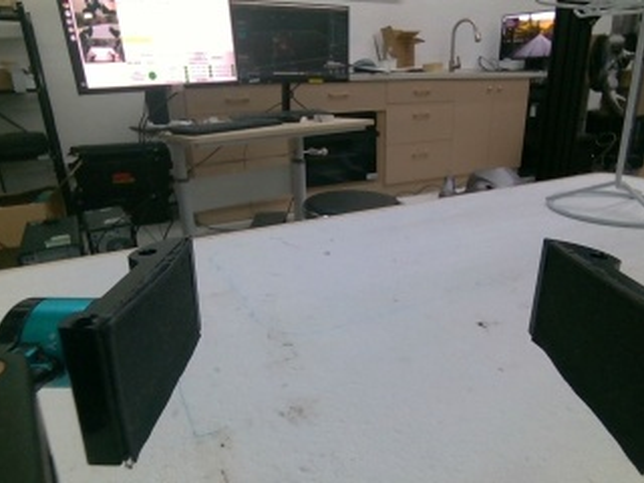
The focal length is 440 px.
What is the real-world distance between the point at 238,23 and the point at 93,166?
3.667 feet

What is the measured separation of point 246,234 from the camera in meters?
0.440

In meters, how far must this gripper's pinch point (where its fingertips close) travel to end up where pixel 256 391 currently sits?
0.126

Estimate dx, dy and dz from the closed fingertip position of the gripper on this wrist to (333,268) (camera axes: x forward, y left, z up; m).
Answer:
(0.239, 0.001, -0.014)

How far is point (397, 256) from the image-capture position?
37.2 cm

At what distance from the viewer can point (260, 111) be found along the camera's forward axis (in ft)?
8.362

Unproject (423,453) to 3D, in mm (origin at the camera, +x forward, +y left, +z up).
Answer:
(172, -40, -84)

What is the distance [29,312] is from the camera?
0.076m

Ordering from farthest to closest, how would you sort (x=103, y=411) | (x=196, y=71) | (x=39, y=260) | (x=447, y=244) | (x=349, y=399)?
(x=196, y=71) > (x=39, y=260) > (x=447, y=244) > (x=349, y=399) > (x=103, y=411)

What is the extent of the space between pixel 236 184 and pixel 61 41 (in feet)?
5.145

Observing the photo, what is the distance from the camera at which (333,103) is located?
8.825ft

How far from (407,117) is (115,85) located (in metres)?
1.887

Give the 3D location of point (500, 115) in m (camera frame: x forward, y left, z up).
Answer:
(3.143, -1.285, 0.908)

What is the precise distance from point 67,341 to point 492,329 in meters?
0.241

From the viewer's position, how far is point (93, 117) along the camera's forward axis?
8.870 feet

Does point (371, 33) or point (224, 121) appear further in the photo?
point (371, 33)

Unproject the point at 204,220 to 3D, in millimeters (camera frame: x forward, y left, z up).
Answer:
(2460, 662, 119)

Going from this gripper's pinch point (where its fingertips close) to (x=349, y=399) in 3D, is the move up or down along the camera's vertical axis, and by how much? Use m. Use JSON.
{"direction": "down", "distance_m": 0.066}

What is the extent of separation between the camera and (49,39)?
2500 millimetres

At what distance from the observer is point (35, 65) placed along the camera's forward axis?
181.0 cm

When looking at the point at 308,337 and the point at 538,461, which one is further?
the point at 308,337

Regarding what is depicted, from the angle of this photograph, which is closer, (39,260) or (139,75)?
(39,260)

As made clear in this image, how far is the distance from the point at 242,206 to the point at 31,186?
1342 millimetres

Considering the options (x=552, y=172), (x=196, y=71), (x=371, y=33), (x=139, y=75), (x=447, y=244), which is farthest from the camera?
(x=371, y=33)

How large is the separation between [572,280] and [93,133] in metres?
3.108

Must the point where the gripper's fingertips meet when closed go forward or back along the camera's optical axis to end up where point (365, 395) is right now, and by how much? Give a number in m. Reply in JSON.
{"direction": "forward", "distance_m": 0.093}

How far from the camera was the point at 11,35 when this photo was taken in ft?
7.830
